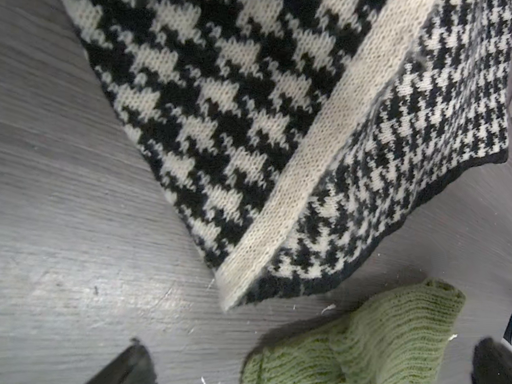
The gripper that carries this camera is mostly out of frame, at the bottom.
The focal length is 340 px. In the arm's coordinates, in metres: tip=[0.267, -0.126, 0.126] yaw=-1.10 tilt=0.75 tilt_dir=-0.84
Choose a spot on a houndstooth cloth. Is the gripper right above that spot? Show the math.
Houndstooth cloth: at (291, 15)
Spot straight below the gripper: (162, 228)
Gap right in the image ≈ 0.039 m
Gap up in the image ≈ 0.092 m
Image right, in the arm's axes = (cos(yaw), sin(yaw)) = (cos(-1.10), sin(-1.10)) = (0.454, -0.891)
Image up, in the arm's axes = (-sin(yaw), cos(yaw)) = (0.891, 0.454)
Move = gap right × image right + gap up × image up = 0.039 × (0.454, -0.891) + 0.092 × (0.891, 0.454) = (0.100, 0.007) m
Target = tip + move = (0.267, -0.126) + (0.100, 0.007) = (0.367, -0.119) m
Distance to move = √(0.100² + 0.007²) = 0.100 m
Lined up (within 0.02 m)? 0.100 ≥ 0.02, so no
